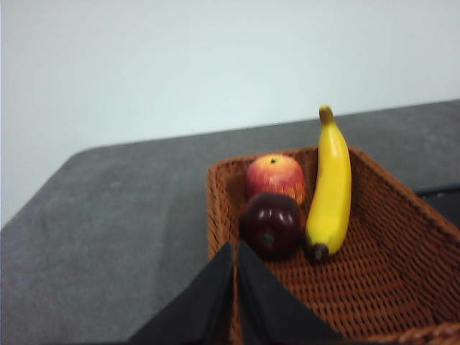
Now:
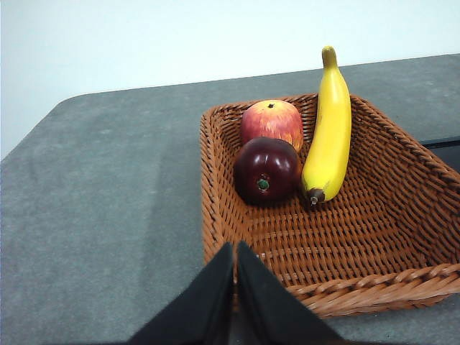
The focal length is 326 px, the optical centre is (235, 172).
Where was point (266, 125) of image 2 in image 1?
[269, 180]
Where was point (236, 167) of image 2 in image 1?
[242, 220]
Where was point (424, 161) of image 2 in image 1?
[422, 214]
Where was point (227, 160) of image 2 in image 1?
[233, 214]
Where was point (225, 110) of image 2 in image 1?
[230, 164]
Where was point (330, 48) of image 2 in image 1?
[327, 107]
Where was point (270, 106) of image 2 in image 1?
[272, 161]
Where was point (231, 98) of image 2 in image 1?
[235, 148]
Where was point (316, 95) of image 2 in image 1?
[316, 149]
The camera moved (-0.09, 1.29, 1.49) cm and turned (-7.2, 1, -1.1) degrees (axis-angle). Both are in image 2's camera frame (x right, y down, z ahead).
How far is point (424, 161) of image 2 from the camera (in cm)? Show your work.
Match in image 1: (422, 214)
Lens distortion: small
With the camera's turn undone = (422, 214) rotated by (7.2, -1, 1.1) degrees = (412, 176)
Parallax in y = 176 - 161 = 15 px
Pixels from centre = 176 - 172 = 4 px
Depth = (focal length * move down - pixels from centre * move ahead) / parallax = (326 * 1.29 - 4 * 1.49) / 15 = (420.54 - 5.96) / 15 = 414.58 / 15 = 27.6 cm
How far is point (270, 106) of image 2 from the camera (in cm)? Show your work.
Match in image 1: (272, 161)
Lens distortion: small
With the camera's turn undone = (272, 161) rotated by (7.2, -1, 1.1) degrees = (267, 120)
Parallax in y = 120 - 106 = 14 px
Pixels from centre = 120 - 172 = -52 px
Depth = (focal length * move down - pixels from centre * move ahead) / parallax = (326 * 1.29 - (-52) * 1.49) / 14 = (420.54 - (-77.48)) / 14 = 498.02 / 14 = 35.6 cm
